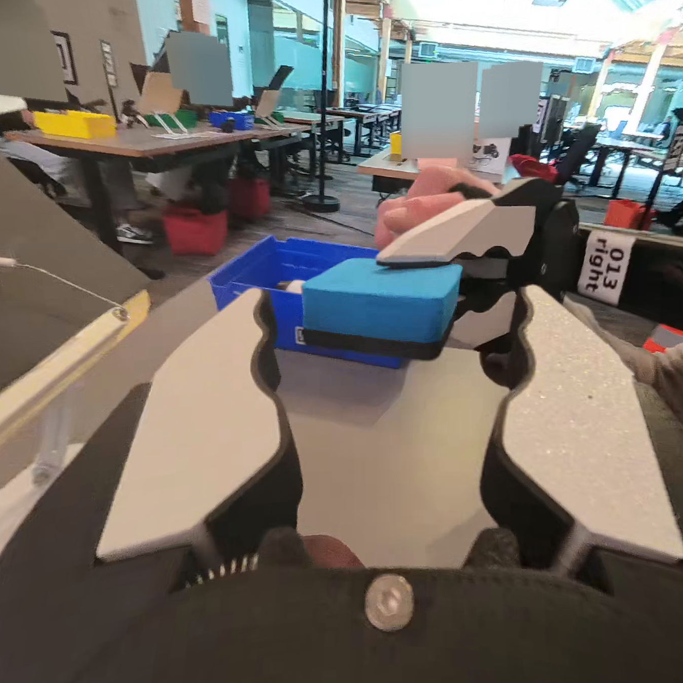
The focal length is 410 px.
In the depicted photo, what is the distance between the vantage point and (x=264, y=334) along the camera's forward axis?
0.342ft

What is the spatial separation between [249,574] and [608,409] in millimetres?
69

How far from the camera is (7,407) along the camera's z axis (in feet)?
0.82

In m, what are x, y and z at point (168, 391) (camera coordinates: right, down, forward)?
(-0.035, 0.010, 0.090)

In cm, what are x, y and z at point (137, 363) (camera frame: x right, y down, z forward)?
(-26.6, 2.5, 58.9)

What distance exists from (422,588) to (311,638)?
1.4cm

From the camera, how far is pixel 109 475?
0.07 meters

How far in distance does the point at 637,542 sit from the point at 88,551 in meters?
0.08

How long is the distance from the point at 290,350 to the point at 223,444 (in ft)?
1.77

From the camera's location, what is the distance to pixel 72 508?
71 millimetres

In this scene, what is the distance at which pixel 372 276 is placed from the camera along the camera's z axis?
0.473 ft

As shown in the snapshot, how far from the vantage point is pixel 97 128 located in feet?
7.37

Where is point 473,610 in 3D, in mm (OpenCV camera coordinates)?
(16, 32, 48)

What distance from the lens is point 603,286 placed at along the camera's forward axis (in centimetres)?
22.2

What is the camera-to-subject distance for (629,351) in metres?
0.35

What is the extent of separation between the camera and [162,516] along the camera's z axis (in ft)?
0.22
